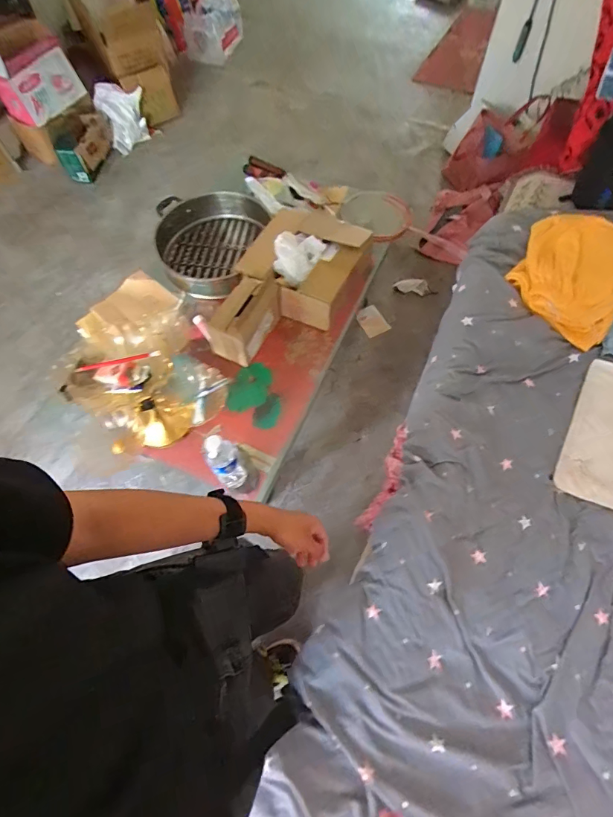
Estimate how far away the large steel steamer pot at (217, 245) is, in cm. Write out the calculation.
Edges: (158, 223), (269, 222)
Physical size ≈ 35.3 cm
Size in the image = √((269 - 158)² + (223 - 222)²) = 111 px
Focal length ≈ 420 px
Depth = focal length · physical size / size in the image = 420 · 35.3 / 111 = 133.6 cm
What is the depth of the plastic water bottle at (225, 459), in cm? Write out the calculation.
Edges: (208, 435), (242, 488)
Physical size ≈ 14.1 cm
Size in the image = √((242 - 208)² + (488 - 435)²) = 63 px
Depth = focal length · physical size / size in the image = 420 · 14.1 / 63 = 94.0 cm
